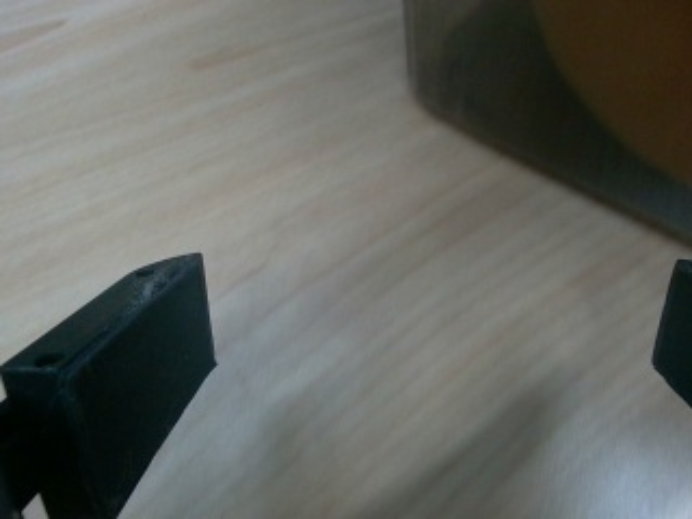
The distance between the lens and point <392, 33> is seven inches.
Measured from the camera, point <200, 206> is six inches away.
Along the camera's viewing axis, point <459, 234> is six inches out.
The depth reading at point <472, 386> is five inches.
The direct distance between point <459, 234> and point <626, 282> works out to two inches.
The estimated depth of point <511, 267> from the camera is five inches.
